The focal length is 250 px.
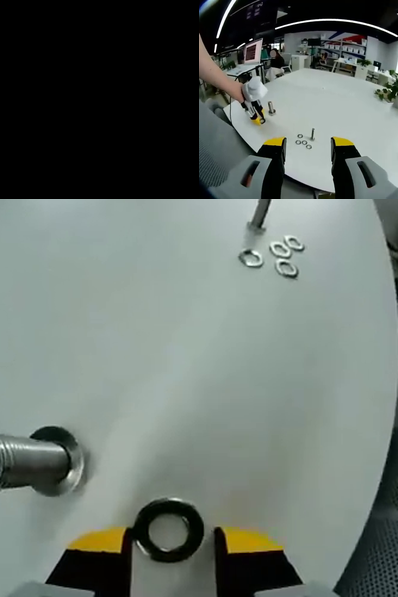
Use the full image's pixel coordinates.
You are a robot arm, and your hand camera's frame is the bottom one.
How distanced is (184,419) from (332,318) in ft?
0.438

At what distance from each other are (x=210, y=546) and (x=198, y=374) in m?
0.094

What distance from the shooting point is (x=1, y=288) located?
0.468 ft

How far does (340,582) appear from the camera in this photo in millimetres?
118

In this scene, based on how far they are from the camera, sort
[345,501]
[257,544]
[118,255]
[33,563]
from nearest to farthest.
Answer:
[257,544]
[33,563]
[345,501]
[118,255]

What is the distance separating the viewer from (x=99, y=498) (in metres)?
0.117

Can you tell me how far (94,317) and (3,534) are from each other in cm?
15.0

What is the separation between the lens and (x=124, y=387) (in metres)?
0.133

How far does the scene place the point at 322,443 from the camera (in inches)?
5.44

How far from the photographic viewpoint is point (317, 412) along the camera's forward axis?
14.3 centimetres

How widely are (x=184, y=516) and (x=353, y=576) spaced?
0.136 meters

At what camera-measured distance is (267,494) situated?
128mm

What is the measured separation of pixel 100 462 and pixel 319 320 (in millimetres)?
169

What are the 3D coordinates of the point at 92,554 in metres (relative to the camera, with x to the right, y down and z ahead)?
(-0.035, 0.053, 0.068)

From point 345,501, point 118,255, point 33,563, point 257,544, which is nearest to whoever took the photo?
point 257,544

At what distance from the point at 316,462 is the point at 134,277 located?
16.3 cm

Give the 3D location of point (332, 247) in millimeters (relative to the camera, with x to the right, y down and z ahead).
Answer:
(136, -149, 191)

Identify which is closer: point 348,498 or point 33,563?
point 33,563

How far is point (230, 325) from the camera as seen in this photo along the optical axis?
150 millimetres

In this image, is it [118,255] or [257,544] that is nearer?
[257,544]

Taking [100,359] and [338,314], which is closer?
[100,359]

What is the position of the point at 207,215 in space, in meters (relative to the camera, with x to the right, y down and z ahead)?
(0.012, -0.161, 0.179)

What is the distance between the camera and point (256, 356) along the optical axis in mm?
147
